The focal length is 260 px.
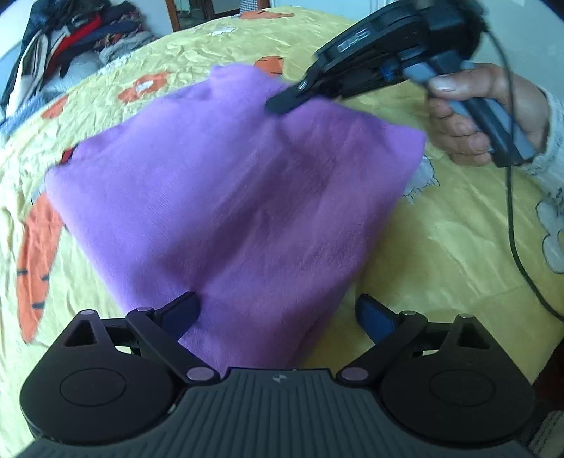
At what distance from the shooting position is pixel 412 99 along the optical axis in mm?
247

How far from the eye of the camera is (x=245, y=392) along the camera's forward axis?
0.178 ft

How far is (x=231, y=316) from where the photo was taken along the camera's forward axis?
0.442ft

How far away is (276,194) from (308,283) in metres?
0.06

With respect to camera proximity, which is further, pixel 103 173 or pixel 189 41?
pixel 189 41

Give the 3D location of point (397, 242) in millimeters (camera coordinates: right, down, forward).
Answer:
(80, 4, 166)

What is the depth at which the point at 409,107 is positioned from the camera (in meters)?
0.24

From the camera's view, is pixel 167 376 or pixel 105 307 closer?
pixel 167 376

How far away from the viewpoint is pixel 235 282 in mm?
146

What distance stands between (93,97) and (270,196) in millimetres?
468

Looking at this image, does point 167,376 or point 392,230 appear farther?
point 392,230

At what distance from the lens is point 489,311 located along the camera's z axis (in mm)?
129

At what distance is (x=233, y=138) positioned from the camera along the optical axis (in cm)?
19.3

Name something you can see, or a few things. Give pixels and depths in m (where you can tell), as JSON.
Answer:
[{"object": "black cable", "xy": [511, 225]}, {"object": "yellow flowered bedsheet", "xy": [451, 246], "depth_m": 0.159}, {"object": "purple knit garment", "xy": [239, 197], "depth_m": 0.167}]

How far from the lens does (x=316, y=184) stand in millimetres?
175

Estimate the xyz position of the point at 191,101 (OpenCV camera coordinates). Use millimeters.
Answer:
(-88, -134, 226)

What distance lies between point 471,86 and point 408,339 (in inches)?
6.62

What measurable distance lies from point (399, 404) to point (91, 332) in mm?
103
